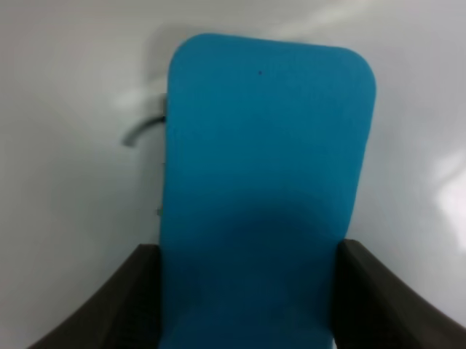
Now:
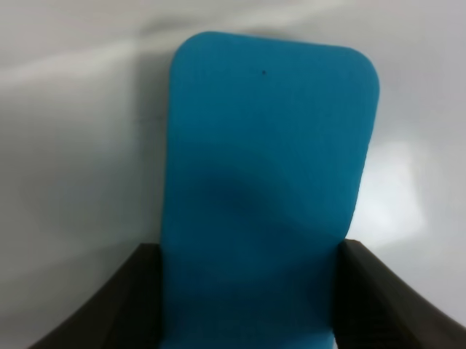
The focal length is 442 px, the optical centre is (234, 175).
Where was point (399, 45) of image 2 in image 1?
out of view
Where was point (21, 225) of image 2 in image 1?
[112, 157]
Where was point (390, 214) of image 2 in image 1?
out of view
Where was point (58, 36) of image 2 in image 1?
out of view
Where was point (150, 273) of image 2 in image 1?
on the gripper
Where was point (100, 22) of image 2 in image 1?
out of view
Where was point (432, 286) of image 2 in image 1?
out of view
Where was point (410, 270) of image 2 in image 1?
out of view
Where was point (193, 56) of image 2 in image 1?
moved
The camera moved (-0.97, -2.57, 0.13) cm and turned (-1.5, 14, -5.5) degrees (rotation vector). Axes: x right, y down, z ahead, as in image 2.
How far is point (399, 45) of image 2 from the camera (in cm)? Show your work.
In image 1: out of view, so can't triangulate
Estimated depth: about 12.5 cm
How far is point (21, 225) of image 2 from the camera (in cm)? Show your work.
In image 1: (112, 157)
Lens distortion: small
With the camera's turn undone = (112, 157) rotated by (1.5, -14, 5.5) degrees = (-12, 124)
Parallax in y = 124 - 225 = -101 px
Pixels from centre = 124 - 175 = -51 px
Depth = (focal length * move down - pixels from centre * move ahead) / parallax = (442 * (-2.57) - (-51) * 0.13) / (-101) = (-1135.94 - (-6.63)) / (-101) = -1129.31 / (-101) = 11.2 cm
